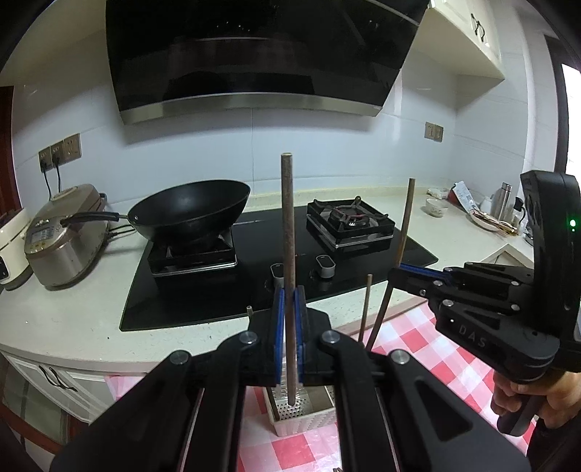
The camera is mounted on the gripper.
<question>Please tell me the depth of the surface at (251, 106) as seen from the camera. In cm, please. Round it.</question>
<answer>60 cm</answer>
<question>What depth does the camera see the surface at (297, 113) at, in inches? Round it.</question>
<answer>29 in</answer>
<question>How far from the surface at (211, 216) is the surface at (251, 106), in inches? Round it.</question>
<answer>17 in</answer>
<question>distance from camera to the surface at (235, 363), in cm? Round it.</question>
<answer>7 cm</answer>
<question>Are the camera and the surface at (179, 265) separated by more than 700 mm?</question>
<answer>No</answer>
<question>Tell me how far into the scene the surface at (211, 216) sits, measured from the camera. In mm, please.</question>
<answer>395 mm</answer>
